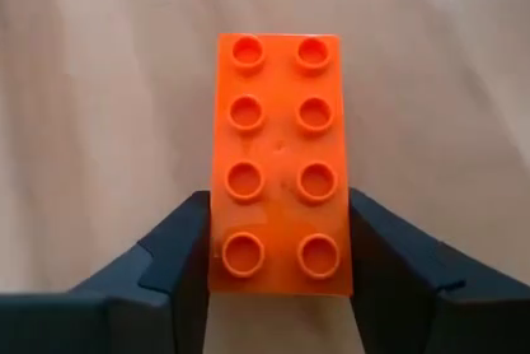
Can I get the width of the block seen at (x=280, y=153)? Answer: Roughly 3.1 centimeters.
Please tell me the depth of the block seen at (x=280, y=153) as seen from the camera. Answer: It's 9.8 centimeters away.
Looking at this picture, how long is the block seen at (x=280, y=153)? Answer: It measures roughly 6.3 centimeters.
